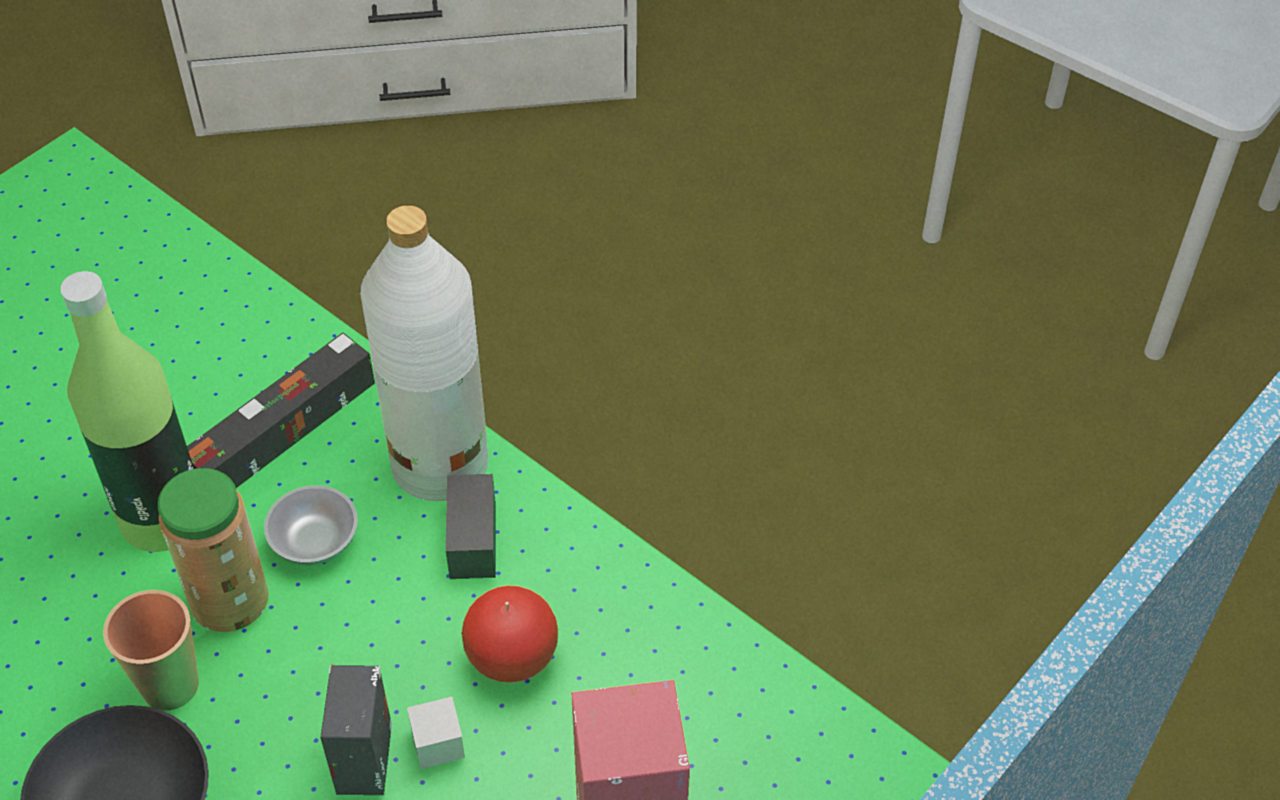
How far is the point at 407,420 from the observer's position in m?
1.512

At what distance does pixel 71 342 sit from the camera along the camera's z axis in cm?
171.1

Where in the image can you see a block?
[471,526]

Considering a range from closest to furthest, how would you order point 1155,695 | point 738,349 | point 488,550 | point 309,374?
point 1155,695, point 488,550, point 309,374, point 738,349

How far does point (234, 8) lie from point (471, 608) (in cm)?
153.0

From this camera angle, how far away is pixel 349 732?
135.1cm

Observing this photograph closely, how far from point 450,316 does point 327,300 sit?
1.309 metres

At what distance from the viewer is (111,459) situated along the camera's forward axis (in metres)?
1.461

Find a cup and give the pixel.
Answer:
(150,637)

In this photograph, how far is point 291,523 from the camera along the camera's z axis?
62.06 inches

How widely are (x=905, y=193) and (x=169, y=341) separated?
144.2 cm

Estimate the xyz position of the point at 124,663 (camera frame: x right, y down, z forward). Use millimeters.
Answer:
(-398, 204, 1398)

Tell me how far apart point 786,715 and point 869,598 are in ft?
3.027

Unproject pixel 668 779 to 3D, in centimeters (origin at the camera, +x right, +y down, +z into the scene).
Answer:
(2.0, 26.0, 124.2)

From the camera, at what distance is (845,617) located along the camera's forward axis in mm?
2356

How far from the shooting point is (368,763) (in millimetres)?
1381

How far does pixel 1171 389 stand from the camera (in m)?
2.595

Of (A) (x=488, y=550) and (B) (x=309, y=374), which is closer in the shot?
(A) (x=488, y=550)

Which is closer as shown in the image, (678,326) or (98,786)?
(98,786)
